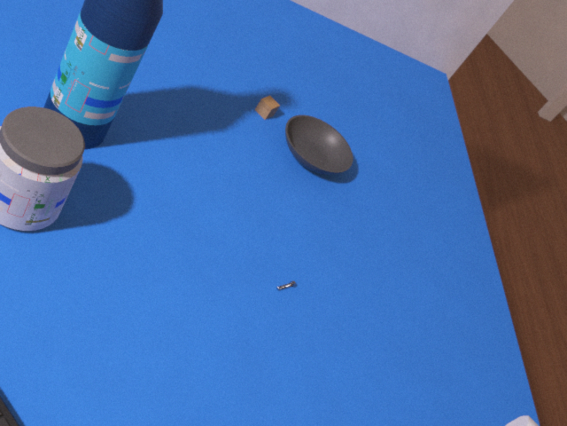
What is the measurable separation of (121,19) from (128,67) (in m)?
0.064

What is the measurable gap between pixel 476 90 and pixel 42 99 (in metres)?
2.684

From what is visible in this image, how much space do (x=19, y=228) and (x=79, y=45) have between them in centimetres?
19.6

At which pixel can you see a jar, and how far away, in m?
(36, 166), 0.702 m

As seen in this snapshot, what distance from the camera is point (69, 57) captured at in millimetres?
806

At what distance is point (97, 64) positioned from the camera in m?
0.792

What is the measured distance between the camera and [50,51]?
962mm

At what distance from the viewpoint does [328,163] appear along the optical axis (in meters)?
1.087

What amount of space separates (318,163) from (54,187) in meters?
0.441

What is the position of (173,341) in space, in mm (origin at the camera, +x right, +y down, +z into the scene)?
(-110, 128, 770)

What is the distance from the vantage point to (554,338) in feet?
7.927

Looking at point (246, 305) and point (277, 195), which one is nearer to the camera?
point (246, 305)

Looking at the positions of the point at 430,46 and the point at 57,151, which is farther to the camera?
the point at 430,46

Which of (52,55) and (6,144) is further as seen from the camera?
(52,55)

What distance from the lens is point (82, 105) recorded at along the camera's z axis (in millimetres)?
829

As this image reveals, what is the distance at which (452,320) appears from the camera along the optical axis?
3.291 feet

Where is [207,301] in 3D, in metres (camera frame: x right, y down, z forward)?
(-0.081, 0.094, 0.825)

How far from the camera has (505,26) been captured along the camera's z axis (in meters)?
3.712
